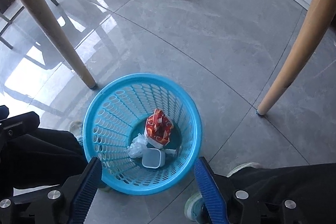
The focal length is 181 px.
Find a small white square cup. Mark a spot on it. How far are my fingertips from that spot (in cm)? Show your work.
Where the fingertips would meet: pixel (150, 165), depth ≈ 12.9 cm
Small white square cup: pixel (152, 158), depth ≈ 55.1 cm
Forward = object depth - fingertip depth = 55.1 - 12.9 = 42.2 cm
Right of the fingertips ≈ 1.2 cm
Down from the fingertips ≈ 9.6 cm
Distance = √(forward² + right² + down²) = √(42.2² + 1.2² + 9.6²) = 43.3 cm
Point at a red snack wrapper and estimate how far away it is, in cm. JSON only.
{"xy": [158, 130], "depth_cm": 56.7}
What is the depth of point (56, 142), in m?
0.452
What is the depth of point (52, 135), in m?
0.464
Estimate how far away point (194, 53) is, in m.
0.677
